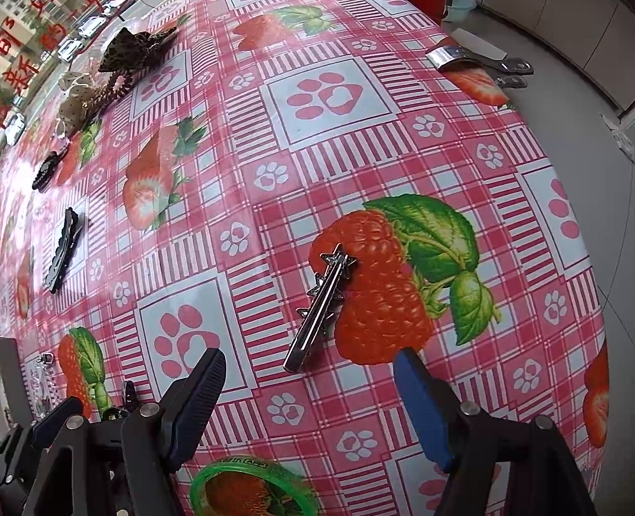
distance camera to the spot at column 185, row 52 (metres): 0.211
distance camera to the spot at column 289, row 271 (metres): 0.143
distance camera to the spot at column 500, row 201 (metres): 0.131
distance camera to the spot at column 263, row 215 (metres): 0.151
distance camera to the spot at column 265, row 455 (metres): 0.125
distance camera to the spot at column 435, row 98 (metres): 0.152
